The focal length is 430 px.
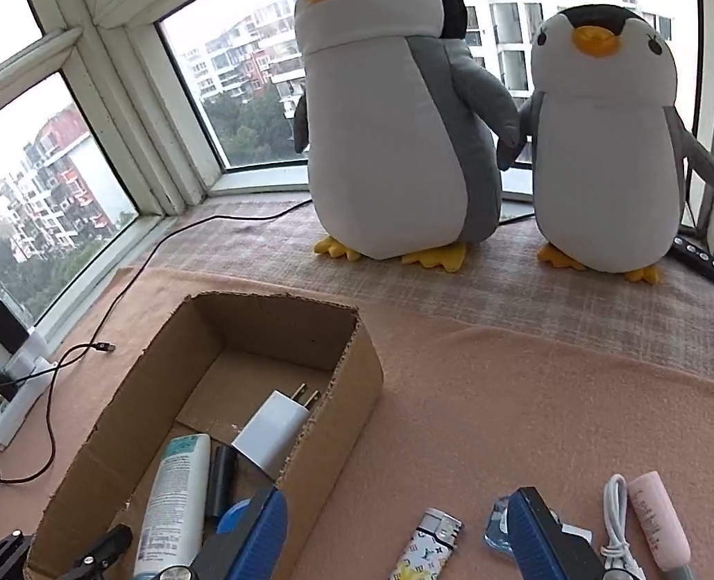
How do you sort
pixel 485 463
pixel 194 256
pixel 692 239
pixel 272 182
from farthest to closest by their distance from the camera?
pixel 272 182 → pixel 194 256 → pixel 692 239 → pixel 485 463

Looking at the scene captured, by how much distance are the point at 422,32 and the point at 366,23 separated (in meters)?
0.040

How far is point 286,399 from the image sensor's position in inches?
10.26

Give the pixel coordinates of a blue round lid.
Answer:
[238,515]

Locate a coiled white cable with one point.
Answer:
(619,526)

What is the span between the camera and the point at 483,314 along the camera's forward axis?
0.313m

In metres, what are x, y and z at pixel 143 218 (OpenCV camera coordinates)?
(-0.355, -0.135, 0.654)

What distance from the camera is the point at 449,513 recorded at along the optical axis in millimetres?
207

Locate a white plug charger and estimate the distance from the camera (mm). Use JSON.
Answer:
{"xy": [273, 432], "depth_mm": 246}

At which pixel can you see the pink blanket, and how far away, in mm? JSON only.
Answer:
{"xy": [533, 401], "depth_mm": 244}

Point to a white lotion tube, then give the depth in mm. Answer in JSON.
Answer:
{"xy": [172, 505], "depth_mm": 223}

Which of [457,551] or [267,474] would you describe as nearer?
[457,551]

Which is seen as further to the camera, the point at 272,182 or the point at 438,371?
the point at 272,182

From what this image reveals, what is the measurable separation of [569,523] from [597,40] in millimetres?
290

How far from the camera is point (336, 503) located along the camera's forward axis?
0.231m

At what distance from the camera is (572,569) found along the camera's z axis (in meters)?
0.064

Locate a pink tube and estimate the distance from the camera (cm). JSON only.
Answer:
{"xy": [661, 519], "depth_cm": 14.9}

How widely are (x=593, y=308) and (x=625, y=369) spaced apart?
0.202ft

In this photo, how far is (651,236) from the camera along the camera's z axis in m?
0.263

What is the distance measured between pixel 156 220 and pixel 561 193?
1.957 ft

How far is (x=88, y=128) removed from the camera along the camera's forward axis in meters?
0.546

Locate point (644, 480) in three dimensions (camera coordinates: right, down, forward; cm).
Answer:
(14.8, 9.1, 16.7)

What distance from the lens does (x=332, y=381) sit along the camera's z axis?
0.216 m
